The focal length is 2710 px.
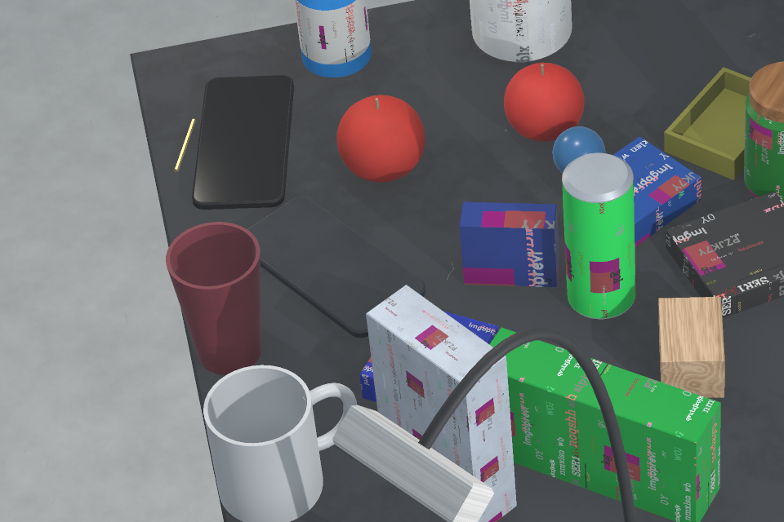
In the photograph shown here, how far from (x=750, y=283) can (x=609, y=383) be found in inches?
8.37

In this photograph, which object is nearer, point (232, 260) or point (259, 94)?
point (232, 260)

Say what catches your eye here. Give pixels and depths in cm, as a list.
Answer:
- can [599, 235]: 202.4 cm

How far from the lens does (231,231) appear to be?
2.050 m

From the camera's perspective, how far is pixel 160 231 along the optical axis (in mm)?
3516

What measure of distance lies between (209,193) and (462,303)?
244 mm

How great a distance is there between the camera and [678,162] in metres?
2.172

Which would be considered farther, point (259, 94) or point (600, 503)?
point (259, 94)

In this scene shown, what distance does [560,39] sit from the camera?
2.307 m

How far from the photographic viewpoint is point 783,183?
2141 mm

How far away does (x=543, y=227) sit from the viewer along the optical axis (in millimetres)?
2077

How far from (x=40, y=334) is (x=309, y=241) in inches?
50.92

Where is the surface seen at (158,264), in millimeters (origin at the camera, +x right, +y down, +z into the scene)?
(-299, 5, 3473)

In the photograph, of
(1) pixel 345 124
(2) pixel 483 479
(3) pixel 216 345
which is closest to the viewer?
(2) pixel 483 479

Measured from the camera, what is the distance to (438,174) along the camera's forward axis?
2223 mm

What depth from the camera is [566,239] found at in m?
2.054

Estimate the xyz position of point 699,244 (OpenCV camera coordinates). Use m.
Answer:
(0.240, -0.013, 2.113)

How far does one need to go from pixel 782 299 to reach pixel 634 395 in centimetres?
23.6
